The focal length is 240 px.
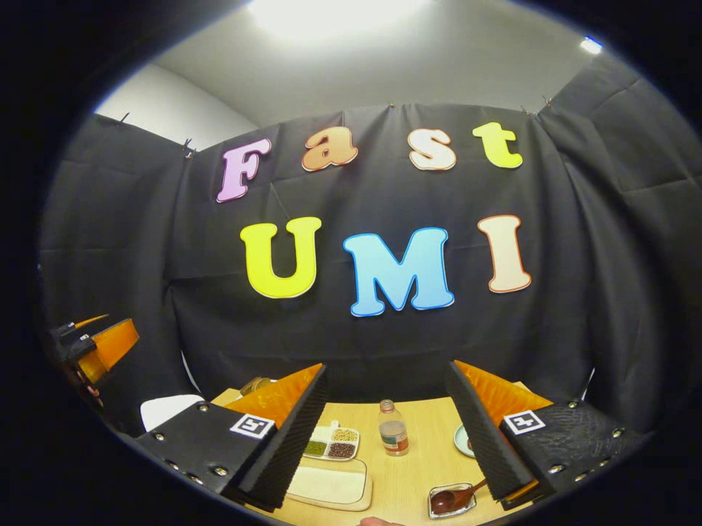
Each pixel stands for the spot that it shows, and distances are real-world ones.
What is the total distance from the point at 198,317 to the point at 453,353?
103.1cm

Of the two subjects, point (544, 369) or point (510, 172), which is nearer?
point (544, 369)

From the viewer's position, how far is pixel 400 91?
150.0cm

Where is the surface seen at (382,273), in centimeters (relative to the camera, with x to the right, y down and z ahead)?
(10.9, 4.1, 80.7)

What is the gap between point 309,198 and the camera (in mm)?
892

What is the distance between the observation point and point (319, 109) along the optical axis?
1.845 metres

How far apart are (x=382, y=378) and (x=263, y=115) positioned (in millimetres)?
2661

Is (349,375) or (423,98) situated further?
(423,98)

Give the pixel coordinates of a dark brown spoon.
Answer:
(453,498)

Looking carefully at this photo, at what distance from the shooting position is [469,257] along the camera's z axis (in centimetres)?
76.6

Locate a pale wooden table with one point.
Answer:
[420,467]

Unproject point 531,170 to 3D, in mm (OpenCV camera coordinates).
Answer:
(779, -485, 750)

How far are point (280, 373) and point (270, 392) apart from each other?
0.866 metres

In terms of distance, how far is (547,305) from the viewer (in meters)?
0.671

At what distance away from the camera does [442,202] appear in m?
0.813

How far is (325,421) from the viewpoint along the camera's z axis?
60.6 centimetres

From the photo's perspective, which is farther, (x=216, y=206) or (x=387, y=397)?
(x=216, y=206)

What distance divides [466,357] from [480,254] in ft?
1.424

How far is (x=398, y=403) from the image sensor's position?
0.668 m
